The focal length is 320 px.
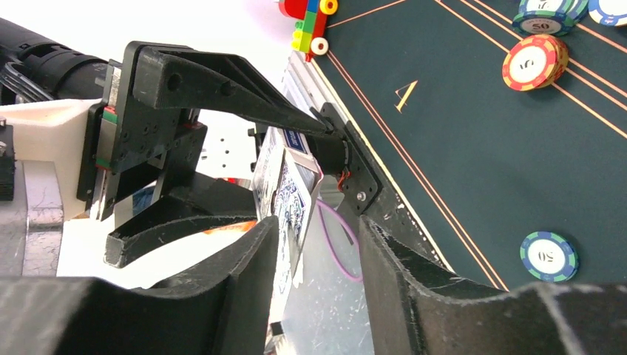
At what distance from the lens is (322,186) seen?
0.556 meters

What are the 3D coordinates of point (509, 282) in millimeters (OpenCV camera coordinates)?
(174, 91, 290)

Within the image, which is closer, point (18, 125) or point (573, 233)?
point (18, 125)

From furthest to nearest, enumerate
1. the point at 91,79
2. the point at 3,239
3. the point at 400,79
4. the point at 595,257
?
the point at 400,79, the point at 595,257, the point at 91,79, the point at 3,239

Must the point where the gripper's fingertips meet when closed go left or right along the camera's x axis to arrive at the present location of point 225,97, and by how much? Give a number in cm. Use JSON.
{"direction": "left", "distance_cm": 4.7}

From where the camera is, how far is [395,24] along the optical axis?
16.05 inches

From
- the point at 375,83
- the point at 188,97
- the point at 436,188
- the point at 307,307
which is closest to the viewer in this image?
the point at 188,97

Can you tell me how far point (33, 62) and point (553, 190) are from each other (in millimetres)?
357

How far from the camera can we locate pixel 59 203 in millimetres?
105

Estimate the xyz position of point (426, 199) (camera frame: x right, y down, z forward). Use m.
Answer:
(0.125, 0.020, 0.372)

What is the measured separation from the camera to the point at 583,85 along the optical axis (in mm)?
237

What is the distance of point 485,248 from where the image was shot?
0.310 metres

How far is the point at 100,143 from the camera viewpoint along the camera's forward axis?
0.142 meters

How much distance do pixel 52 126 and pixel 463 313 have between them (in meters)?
0.150

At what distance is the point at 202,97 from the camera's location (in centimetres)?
15.6

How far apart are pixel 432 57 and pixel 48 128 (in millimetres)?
353

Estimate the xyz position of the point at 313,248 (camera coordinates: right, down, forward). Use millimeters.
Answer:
(-10, 124, 602)

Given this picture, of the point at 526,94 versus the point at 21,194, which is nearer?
the point at 21,194

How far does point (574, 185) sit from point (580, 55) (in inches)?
3.85

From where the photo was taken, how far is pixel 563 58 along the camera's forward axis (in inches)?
9.36

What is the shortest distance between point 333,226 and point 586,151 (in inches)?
14.50

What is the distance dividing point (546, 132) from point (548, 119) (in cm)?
1.0

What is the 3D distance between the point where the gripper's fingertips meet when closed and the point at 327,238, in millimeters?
420

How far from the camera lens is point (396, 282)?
0.243 ft

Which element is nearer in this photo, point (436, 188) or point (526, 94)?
point (526, 94)

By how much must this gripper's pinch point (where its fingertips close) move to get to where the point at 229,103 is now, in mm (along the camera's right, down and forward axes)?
(-46, -68, 21)

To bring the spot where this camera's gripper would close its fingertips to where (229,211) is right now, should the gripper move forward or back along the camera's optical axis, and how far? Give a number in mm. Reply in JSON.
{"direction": "forward", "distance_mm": 66}
